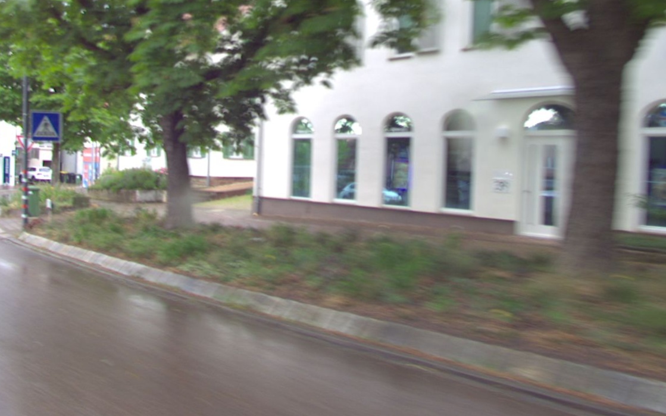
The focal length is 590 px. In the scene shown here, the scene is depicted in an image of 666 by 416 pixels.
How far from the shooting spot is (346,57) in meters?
10.8

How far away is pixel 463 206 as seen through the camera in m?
14.7

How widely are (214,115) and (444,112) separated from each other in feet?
18.6

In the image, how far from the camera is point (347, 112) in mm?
16708

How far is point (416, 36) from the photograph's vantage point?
33.4 ft

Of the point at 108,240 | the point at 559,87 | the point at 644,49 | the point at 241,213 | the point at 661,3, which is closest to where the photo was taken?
the point at 661,3

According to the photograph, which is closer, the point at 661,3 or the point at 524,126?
the point at 661,3

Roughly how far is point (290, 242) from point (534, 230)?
6395 mm

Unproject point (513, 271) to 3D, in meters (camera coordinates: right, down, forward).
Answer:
(1.98, 0.68, 7.01)

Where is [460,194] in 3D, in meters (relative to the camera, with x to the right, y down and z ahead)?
(2.99, -0.33, 14.72)

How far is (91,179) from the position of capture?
3669 centimetres

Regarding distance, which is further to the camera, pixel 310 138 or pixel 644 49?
pixel 310 138

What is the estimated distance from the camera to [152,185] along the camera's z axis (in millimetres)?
26840

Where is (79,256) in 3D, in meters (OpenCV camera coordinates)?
(-4.66, 0.88, 10.50)

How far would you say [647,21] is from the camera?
21.9ft

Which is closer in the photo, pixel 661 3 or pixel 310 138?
pixel 661 3

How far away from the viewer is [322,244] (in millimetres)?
9439

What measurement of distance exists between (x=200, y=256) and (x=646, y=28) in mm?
6179

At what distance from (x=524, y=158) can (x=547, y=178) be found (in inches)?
24.6

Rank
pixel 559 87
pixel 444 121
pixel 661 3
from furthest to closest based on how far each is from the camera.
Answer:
pixel 444 121 → pixel 559 87 → pixel 661 3

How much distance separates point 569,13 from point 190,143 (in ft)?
23.5

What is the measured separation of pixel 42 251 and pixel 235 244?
14.9ft

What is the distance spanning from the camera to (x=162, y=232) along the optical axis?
1137 centimetres
